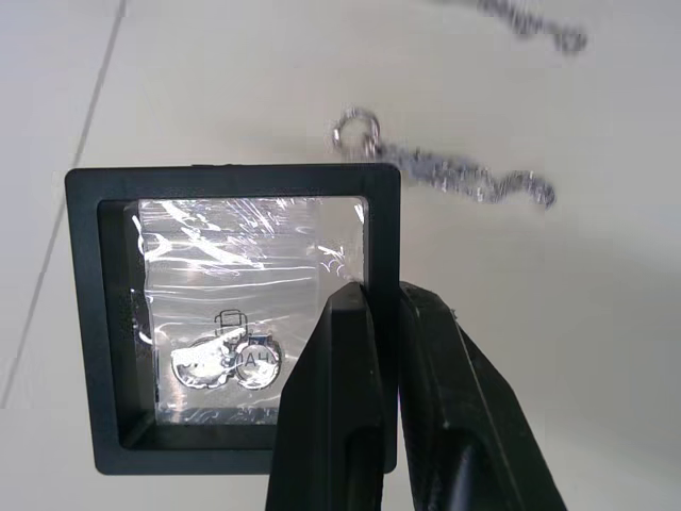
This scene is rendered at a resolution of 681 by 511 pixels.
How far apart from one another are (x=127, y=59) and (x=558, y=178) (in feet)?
0.679

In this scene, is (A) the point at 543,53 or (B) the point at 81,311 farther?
(A) the point at 543,53

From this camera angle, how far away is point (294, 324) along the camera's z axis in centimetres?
10.1

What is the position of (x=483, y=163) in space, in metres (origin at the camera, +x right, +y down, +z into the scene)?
(0.056, -0.034, 0.165)

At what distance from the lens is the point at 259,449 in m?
0.093

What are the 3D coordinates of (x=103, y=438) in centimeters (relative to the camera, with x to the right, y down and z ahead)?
(-5.2, 4.1, 9.1)

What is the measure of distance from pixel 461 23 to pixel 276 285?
136 mm

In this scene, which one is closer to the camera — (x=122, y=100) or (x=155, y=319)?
(x=155, y=319)

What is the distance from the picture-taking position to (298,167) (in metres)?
0.087

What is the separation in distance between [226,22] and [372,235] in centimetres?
16.0

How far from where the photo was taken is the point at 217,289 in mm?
99

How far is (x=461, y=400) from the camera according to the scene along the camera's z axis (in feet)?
0.203

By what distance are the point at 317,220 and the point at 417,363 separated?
0.042 meters

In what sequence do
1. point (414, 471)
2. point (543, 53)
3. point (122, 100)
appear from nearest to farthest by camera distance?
point (414, 471) → point (543, 53) → point (122, 100)

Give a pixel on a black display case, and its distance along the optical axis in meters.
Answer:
(245,320), 0.100 meters

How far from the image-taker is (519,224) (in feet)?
0.527

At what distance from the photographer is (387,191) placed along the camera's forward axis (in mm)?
88

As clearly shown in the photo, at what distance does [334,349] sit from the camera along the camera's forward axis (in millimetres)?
67
